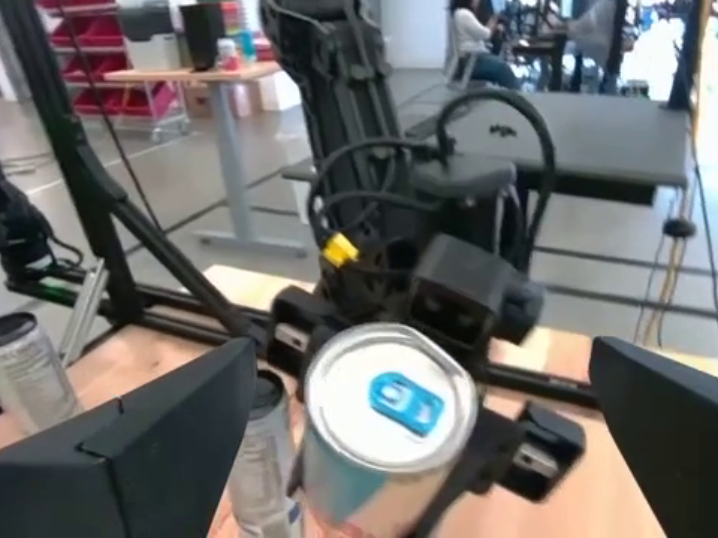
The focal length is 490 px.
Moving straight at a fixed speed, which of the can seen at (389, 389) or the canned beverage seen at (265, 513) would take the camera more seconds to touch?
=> The canned beverage
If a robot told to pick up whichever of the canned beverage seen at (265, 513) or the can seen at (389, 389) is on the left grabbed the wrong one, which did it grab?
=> The can
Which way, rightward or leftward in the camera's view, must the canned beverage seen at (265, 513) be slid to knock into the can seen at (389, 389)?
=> Rightward
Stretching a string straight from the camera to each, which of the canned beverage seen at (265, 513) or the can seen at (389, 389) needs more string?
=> The canned beverage
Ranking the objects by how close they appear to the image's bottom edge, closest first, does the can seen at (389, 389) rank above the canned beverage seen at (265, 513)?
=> No
